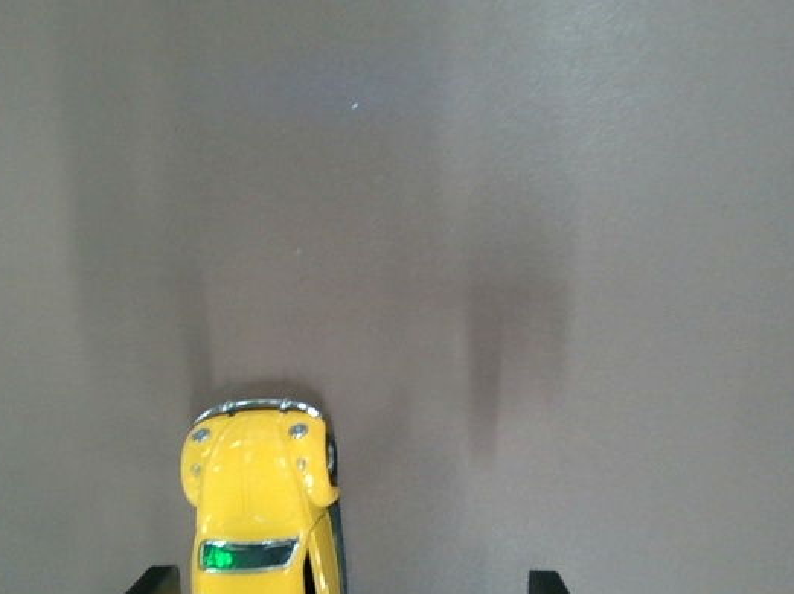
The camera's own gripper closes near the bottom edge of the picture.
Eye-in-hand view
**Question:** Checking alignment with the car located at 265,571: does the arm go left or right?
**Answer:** Left

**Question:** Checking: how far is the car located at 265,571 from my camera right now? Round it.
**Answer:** ~0.17m

